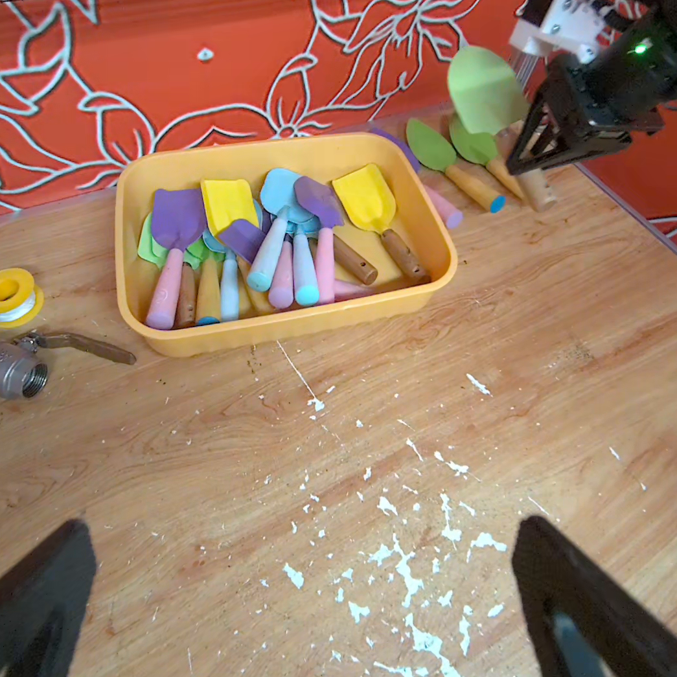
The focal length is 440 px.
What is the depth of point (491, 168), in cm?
67.1
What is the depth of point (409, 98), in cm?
76.1
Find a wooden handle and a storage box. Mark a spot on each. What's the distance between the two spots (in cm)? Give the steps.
Wooden handle: pixel (352, 260), depth: about 51.3 cm
Storage box: pixel (321, 157), depth: about 57.1 cm
Gap in the image plane: about 13.4 cm
Depth gap = 57.1 - 51.3 = 5.8 cm
Distance = sqrt(gap in the image plane^2 + depth gap^2) = sqrt(13.4^2 + 5.8^2) = 14.6 cm
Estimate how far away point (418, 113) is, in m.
0.770
